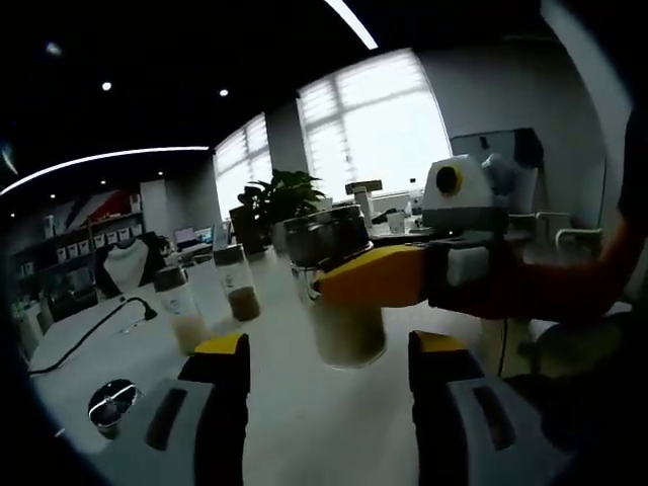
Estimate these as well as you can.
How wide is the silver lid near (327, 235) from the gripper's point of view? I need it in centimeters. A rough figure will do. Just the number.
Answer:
2
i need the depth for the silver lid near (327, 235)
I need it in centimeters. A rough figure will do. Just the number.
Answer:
10
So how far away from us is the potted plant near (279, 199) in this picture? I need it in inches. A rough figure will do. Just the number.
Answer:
35
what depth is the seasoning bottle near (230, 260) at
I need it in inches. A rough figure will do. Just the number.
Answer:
12
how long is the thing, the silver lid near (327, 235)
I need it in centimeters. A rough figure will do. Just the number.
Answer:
4
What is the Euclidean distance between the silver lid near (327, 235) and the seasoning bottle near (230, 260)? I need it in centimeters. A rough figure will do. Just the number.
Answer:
25
